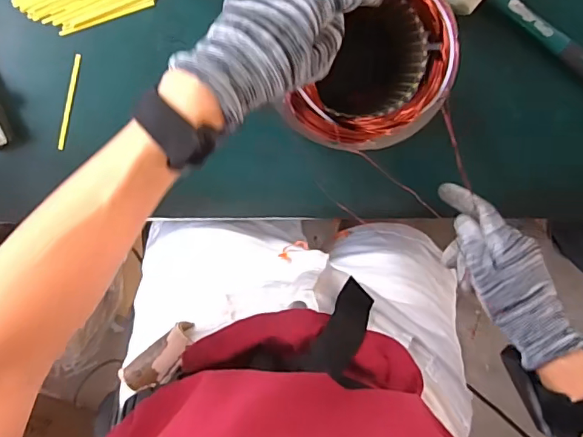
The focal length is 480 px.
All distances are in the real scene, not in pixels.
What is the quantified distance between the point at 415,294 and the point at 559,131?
254mm

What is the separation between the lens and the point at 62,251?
269 mm

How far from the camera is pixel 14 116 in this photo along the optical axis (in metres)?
0.521

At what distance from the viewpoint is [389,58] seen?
0.491m

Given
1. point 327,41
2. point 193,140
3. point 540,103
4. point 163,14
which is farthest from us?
point 540,103

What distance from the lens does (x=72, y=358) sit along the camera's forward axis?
943 mm

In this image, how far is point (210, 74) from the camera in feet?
0.897

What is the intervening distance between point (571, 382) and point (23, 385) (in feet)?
1.227

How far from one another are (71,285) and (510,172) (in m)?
0.537

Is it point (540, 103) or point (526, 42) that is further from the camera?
point (540, 103)

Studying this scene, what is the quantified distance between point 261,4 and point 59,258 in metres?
0.192

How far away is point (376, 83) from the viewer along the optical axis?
508mm

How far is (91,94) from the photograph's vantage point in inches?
20.13

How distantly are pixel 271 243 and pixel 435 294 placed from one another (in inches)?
7.77

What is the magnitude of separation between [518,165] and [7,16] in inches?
24.71

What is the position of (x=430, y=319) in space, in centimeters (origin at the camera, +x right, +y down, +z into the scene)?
(14.2, 9.9, 51.8)

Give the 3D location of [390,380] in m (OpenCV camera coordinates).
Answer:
(0.074, 0.118, 0.386)

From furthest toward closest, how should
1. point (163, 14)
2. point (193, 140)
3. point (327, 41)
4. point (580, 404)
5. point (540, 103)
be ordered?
point (540, 103) → point (163, 14) → point (580, 404) → point (327, 41) → point (193, 140)

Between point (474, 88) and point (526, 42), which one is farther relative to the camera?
point (474, 88)

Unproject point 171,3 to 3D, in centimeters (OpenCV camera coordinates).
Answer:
(-13.0, -23.3, 48.4)

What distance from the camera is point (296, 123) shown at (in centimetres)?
38.0

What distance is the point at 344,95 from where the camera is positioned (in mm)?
529

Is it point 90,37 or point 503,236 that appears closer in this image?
point 503,236
